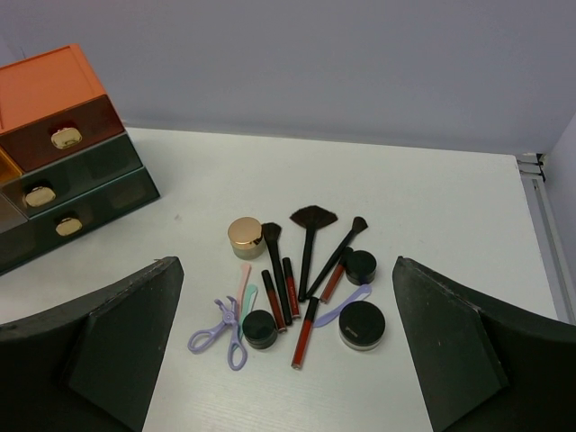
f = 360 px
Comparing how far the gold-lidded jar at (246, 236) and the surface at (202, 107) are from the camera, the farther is the surface at (202, 107).
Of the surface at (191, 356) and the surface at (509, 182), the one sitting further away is the surface at (509, 182).
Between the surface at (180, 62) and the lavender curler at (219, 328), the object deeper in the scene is the surface at (180, 62).
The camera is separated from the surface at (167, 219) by 66.6cm.
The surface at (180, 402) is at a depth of 45.5cm.
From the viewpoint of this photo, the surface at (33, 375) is 6.4cm away.
